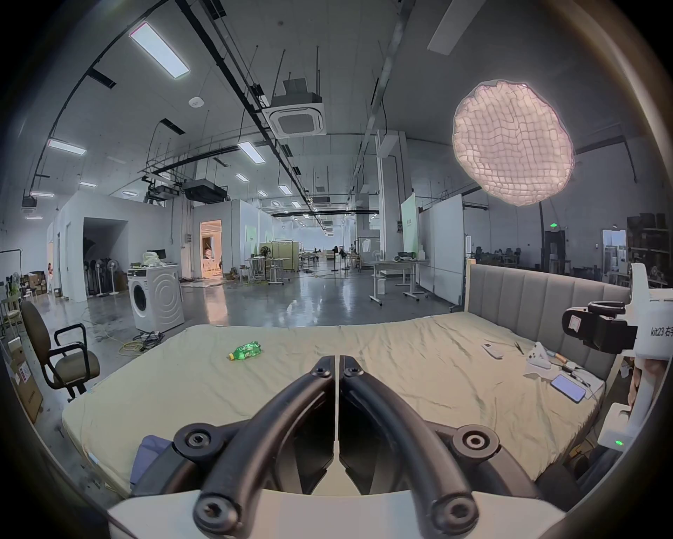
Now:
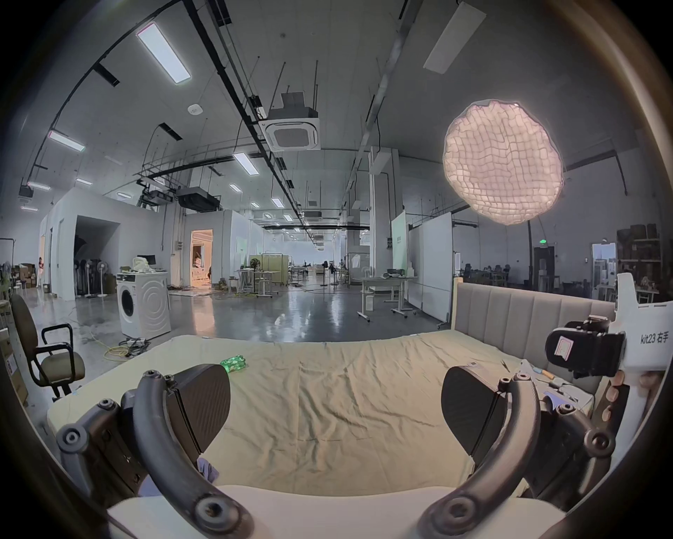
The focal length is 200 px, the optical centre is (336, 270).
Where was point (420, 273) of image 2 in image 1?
[431, 256]
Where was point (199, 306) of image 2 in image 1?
[211, 296]
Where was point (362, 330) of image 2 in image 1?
[374, 314]
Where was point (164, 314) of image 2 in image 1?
[177, 306]
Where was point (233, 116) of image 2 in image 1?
[236, 106]
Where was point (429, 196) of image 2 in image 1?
[438, 178]
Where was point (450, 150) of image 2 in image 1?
[459, 131]
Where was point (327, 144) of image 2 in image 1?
[333, 128]
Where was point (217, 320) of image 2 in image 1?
[229, 309]
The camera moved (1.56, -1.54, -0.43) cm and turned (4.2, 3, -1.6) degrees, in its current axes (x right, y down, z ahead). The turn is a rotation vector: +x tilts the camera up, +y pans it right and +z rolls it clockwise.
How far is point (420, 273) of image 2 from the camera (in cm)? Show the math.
Same point in image 1: (431, 256)
Lens distortion: small
With the camera's turn undone = (431, 256) rotated by (-4.2, -3, 1.6) degrees = (418, 273)
Disparity in x = 418 - 420 = -2 px, too small to triangulate
Depth ≈ 391.6 cm
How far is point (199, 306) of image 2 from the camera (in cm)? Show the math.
Same point in image 1: (211, 296)
Lens distortion: too large to triangulate
Depth ≈ 396.1 cm
